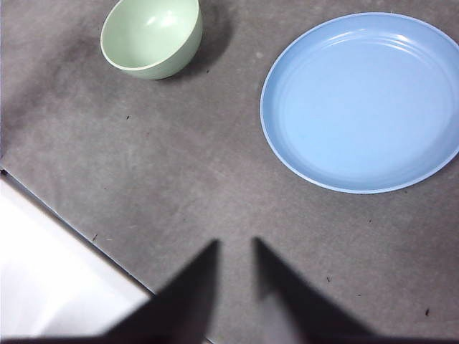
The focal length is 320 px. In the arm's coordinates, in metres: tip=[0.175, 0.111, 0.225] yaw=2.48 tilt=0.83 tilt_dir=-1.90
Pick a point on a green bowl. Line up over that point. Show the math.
Green bowl: at (152, 36)
Going straight down, the gripper lands at: (307, 286)
Gap right in the picture ≈ -0.182 m
Gap up in the picture ≈ 0.326 m
Picture right, in the arm's axes = (cos(yaw), sin(yaw)) = (cos(2.48), sin(2.48)) = (-0.789, 0.614)
Picture up, in the arm's axes = (-sin(yaw), cos(yaw)) = (-0.614, -0.789)
Move = gap right × picture right + gap up × picture up = -0.182 × (-0.789, 0.614) + 0.326 × (-0.614, -0.789) = (-0.057, -0.369) m
New position = tip + move = (0.175, 0.111) + (-0.057, -0.369) = (0.118, -0.258) m
Distance to move = √((-0.057)² + (-0.369)²) = 0.373 m
Already lined up (within 0.02 m)? 0.373 ≥ 0.02, so no
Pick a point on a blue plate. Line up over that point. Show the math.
Blue plate: at (362, 100)
Going straight down, the gripper lands at: (307, 286)
Gap right in the picture ≈ 0.072 m
Gap up in the picture ≈ 0.184 m
Picture right, in the arm's axes = (cos(yaw), sin(yaw)) = (cos(2.48), sin(2.48)) = (-0.789, 0.614)
Picture up, in the arm's axes = (-sin(yaw), cos(yaw)) = (-0.614, -0.789)
Move = gap right × picture right + gap up × picture up = 0.072 × (-0.789, 0.614) + 0.184 × (-0.614, -0.789) = (-0.170, -0.101) m
New position = tip + move = (0.175, 0.111) + (-0.170, -0.101) = (0.005, 0.010) m
Distance to move = √((-0.170)² + (-0.101)²) = 0.198 m
Already lined up (within 0.02 m)? 0.198 ≥ 0.02, so no
